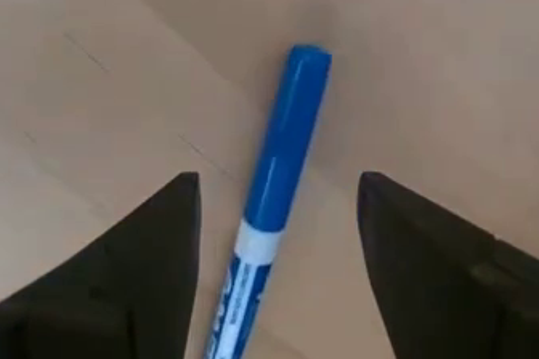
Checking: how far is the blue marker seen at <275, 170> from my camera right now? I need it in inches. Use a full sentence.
The distance between the lens and the blue marker seen at <275, 170> is 4.8 inches.
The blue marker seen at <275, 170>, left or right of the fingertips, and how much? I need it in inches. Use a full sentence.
Compared with the fingertips, the blue marker seen at <275, 170> sits off to the side by 0.1 inches left.
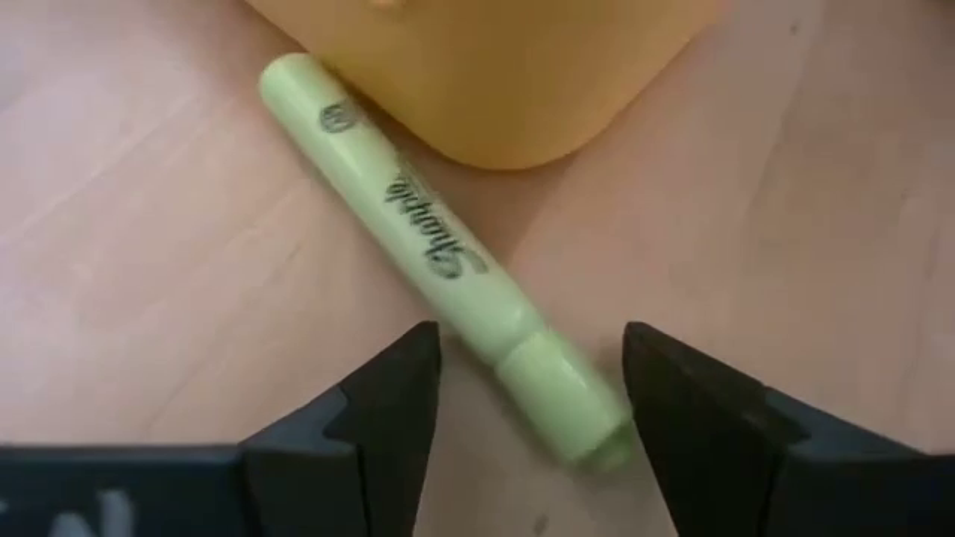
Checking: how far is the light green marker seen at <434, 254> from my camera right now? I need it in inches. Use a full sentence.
The distance between the lens and the light green marker seen at <434, 254> is 4.0 inches.
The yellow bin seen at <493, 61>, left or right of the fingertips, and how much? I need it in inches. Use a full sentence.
Compared with the fingertips, the yellow bin seen at <493, 61> sits off to the side by 0.3 inches left.
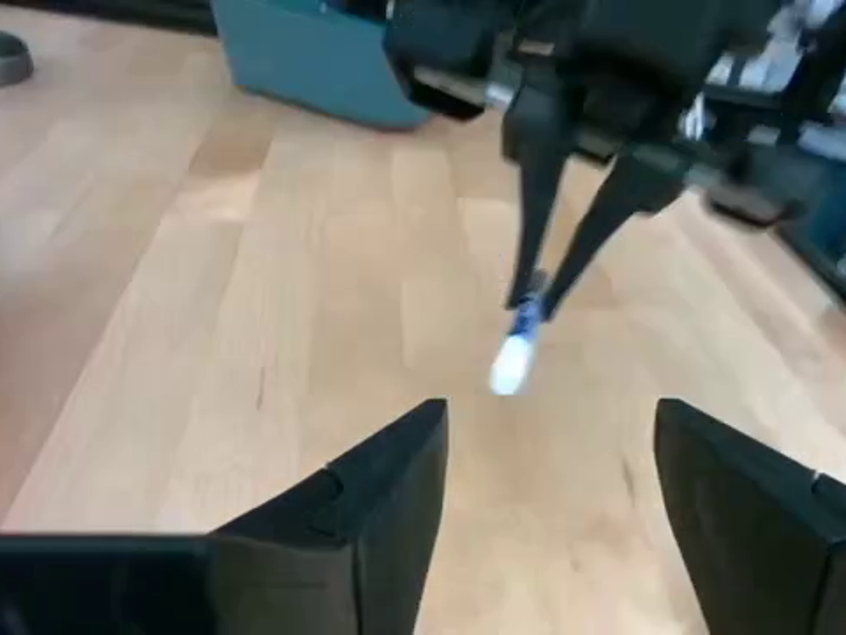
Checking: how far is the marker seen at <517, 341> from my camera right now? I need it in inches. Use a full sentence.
The distance between the lens and the marker seen at <517, 341> is 8.7 inches.
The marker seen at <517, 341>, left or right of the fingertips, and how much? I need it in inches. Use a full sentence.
Compared with the fingertips, the marker seen at <517, 341> sits off to the side by 0.2 inches left.
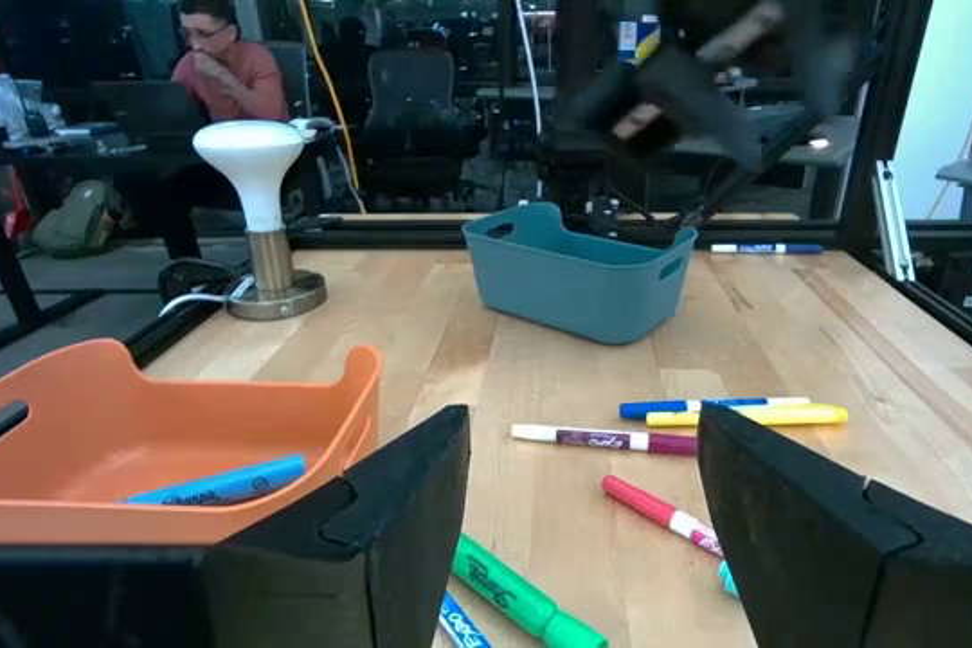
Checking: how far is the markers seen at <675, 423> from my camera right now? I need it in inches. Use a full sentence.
The distance between the lens and the markers seen at <675, 423> is 15.7 inches.
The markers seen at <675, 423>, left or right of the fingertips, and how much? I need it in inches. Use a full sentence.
Compared with the fingertips, the markers seen at <675, 423> sits off to the side by 3.3 inches right.
